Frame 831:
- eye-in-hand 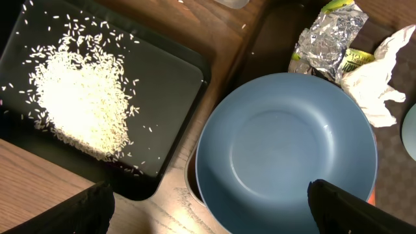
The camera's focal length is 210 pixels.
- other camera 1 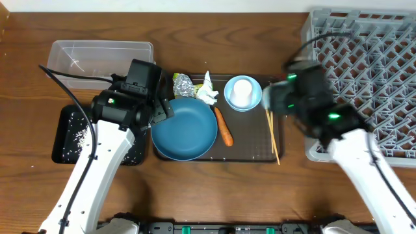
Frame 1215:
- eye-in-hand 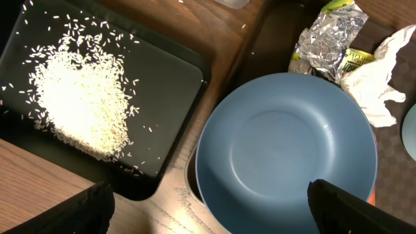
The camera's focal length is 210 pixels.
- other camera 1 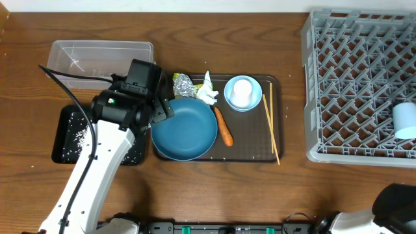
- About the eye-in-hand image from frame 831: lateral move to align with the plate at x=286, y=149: Right by 10 centimeters
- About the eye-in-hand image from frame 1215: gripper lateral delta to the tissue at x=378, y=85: Right by 20 centimeters
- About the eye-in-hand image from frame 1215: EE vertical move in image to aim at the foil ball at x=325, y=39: Up
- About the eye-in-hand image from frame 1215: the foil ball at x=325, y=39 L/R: Right
